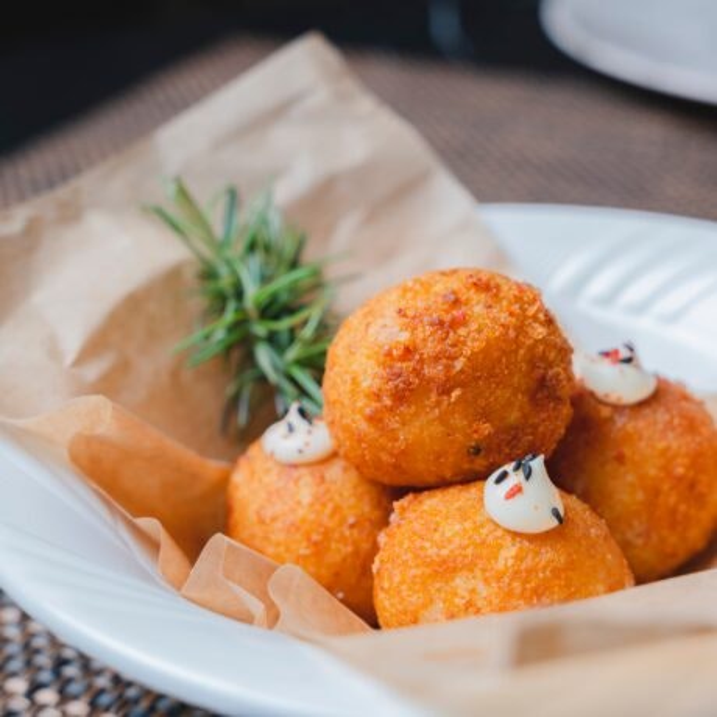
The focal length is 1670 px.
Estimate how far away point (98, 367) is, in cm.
35.5
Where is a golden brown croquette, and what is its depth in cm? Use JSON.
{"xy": [446, 379], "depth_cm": 29.8}
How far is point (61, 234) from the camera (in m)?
0.387
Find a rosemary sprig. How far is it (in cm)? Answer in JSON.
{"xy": [256, 301], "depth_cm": 37.5}
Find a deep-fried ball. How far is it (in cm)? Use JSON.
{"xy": [487, 560], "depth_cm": 28.9}
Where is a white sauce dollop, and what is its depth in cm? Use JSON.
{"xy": [616, 376], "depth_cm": 32.6}
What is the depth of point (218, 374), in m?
0.382
